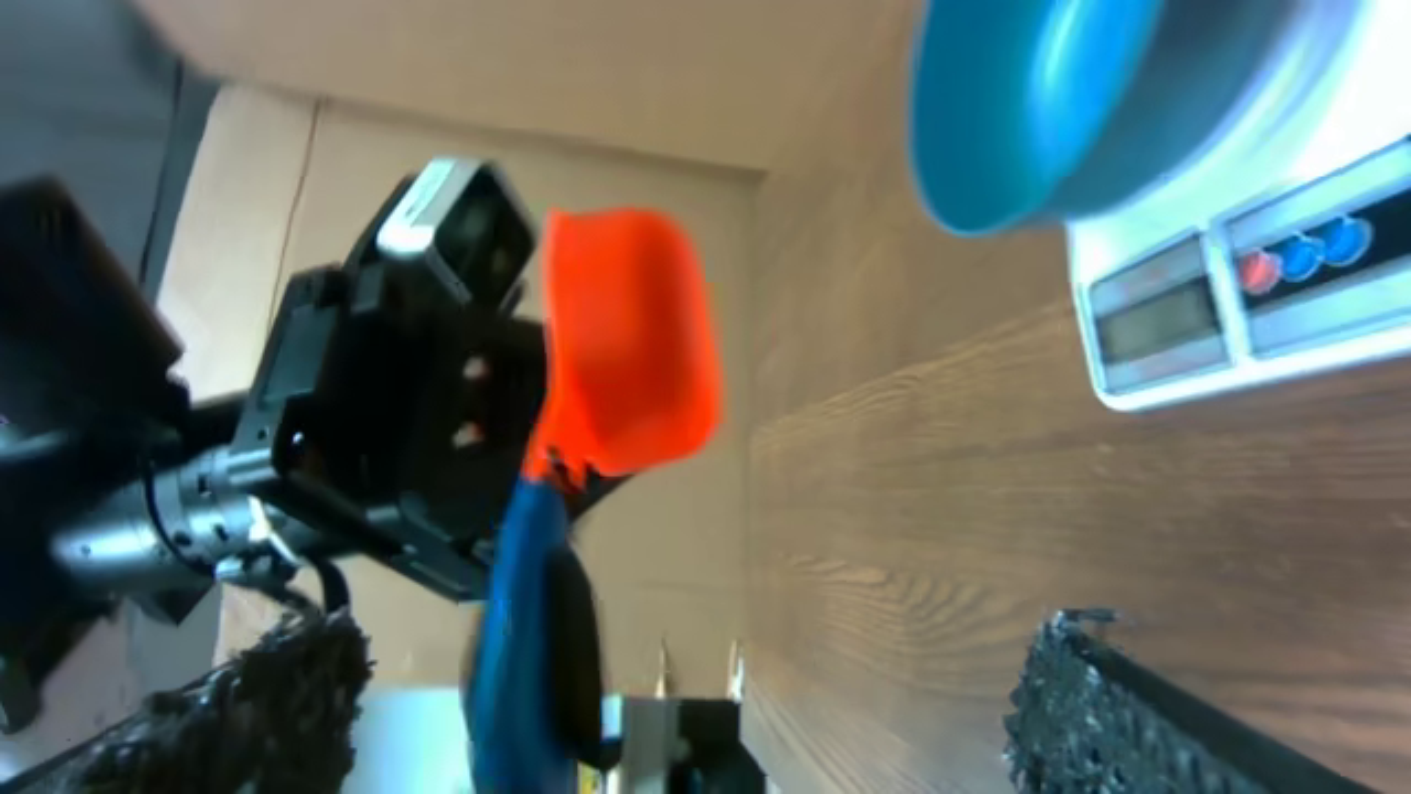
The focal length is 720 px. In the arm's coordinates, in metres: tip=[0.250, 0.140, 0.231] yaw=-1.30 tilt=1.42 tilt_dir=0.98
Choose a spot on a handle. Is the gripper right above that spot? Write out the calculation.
Handle: at (532, 642)
Where the gripper would land: right of the image
Offset right in the image ≈ 0.011 m, ignoring height (the point only appears left of the landing spot because of the viewpoint)
Offset up in the image ≈ 0.000 m
Image right, in the arm's axes = (cos(yaw), sin(yaw)) = (cos(-1.30), sin(-1.30)) = (0.267, -0.964)
Image up, in the arm's axes = (-sin(yaw), cos(yaw)) = (0.964, 0.267)
Move = offset right * image right + offset up * image up = 0.011 * (0.267, -0.964) + 0.000 * (0.964, 0.267) = (0.003, -0.011) m
New position = tip + move = (0.250, 0.140) + (0.003, -0.011) = (0.253, 0.129) m
Length of the move = sqrt(0.003^2 + (-0.011)^2) = 0.011 m
Lined up (within 0.02 m)? 0.011 < 0.02, so yes
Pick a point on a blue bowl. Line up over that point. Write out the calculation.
Blue bowl: at (1059, 100)
Where the gripper would land: right of the image
Offset right in the image ≈ -0.114 m
Offset up in the image ≈ 0.264 m
Image right, in the arm's axes = (cos(yaw), sin(yaw)) = (cos(-1.30), sin(-1.30)) = (0.267, -0.964)
Image up, in the arm's axes = (-sin(yaw), cos(yaw)) = (0.964, 0.267)
Move = offset right * image right + offset up * image up = -0.114 * (0.267, -0.964) + 0.264 * (0.964, 0.267) = (0.224, 0.180) m
New position = tip + move = (0.250, 0.140) + (0.224, 0.180) = (0.474, 0.320) m
Length of the move = sqrt(0.224^2 + 0.180^2) = 0.287 m
Lined up before moving (within 0.02 m)? 0.287 >= 0.02, so no
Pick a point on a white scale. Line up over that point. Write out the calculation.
White scale: at (1235, 290)
Where the gripper would land: right of the image
Offset right in the image ≈ -0.079 m
Offset up in the image ≈ 0.140 m
Image right, in the arm's axes = (cos(yaw), sin(yaw)) = (cos(-1.30), sin(-1.30)) = (0.267, -0.964)
Image up, in the arm's axes = (-sin(yaw), cos(yaw)) = (0.964, 0.267)
Move = offset right * image right + offset up * image up = -0.079 * (0.267, -0.964) + 0.140 * (0.964, 0.267) = (0.114, 0.114) m
New position = tip + move = (0.250, 0.140) + (0.114, 0.114) = (0.364, 0.254) m
Length of the move = sqrt(0.114^2 + 0.114^2) = 0.161 m
Lined up before moving (within 0.02 m)? 0.161 >= 0.02, so no
